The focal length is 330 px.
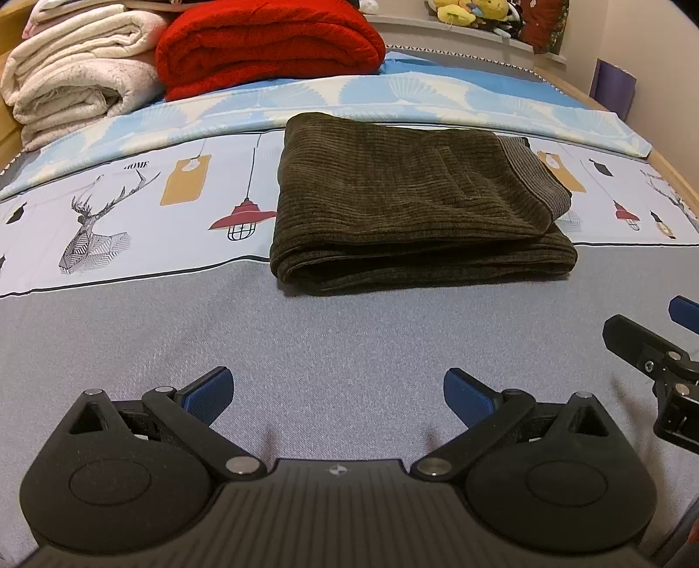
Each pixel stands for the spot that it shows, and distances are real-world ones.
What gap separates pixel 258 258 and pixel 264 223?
0.175 ft

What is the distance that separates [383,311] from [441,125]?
448mm

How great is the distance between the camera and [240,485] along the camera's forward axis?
5.3 centimetres

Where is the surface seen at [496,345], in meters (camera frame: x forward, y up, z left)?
(0.260, -0.047, -0.134)

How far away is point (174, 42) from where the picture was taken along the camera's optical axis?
20.47 inches

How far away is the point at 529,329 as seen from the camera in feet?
0.886

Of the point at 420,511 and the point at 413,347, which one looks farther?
the point at 413,347

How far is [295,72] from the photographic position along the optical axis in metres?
0.673

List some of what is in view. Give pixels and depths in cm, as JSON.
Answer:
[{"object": "bed sheet", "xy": [131, 262], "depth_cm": 31.9}, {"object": "deer drawing", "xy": [94, 232], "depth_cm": 35.4}]

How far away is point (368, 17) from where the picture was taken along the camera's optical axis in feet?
3.003

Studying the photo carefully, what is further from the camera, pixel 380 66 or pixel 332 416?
pixel 380 66

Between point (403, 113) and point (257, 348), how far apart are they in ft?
1.683

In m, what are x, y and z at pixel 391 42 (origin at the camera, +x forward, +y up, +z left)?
(0.994, 0.976, -0.191)

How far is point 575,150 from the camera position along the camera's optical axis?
1.766 feet

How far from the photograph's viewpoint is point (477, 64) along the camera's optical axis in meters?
0.939

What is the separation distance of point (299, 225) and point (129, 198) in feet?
1.052

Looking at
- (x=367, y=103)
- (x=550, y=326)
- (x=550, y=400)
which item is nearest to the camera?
(x=550, y=400)

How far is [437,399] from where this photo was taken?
0.232 m
